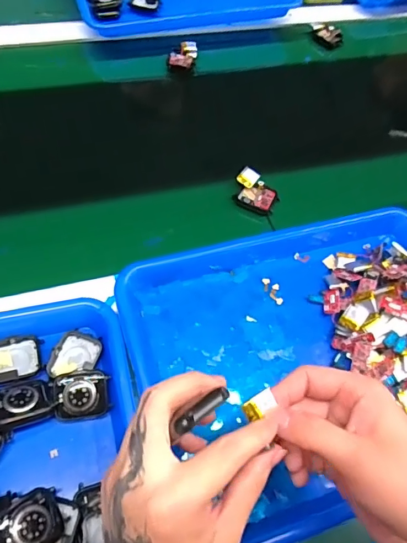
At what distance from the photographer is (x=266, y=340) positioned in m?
0.40

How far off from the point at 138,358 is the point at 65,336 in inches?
2.65

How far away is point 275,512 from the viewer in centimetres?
33.3

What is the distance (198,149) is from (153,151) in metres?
0.12

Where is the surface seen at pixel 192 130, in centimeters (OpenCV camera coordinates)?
(-2.8, -36.1, 111.7)

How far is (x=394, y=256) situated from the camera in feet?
1.50

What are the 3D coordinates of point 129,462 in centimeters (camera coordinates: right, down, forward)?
(-3.7, 9.7, 22.2)

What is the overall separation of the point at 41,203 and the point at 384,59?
1016mm

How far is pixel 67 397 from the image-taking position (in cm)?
34.4

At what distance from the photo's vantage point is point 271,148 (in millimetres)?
675

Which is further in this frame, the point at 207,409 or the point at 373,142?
the point at 373,142

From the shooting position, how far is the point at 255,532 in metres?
0.33

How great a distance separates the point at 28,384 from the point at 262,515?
0.21 m

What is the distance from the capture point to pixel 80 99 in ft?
3.23

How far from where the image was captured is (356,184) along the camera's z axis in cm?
159.6

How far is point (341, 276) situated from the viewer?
43.7 centimetres

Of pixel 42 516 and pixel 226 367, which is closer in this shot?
pixel 42 516

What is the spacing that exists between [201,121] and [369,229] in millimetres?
742

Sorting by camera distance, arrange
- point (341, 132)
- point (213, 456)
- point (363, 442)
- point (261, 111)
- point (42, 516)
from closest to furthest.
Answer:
point (213, 456)
point (363, 442)
point (42, 516)
point (261, 111)
point (341, 132)

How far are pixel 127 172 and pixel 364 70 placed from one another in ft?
2.59

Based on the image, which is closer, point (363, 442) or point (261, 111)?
point (363, 442)

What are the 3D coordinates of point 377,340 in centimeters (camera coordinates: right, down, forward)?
(15.9, 6.3, 39.7)

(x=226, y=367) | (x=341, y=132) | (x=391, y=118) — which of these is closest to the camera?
(x=226, y=367)
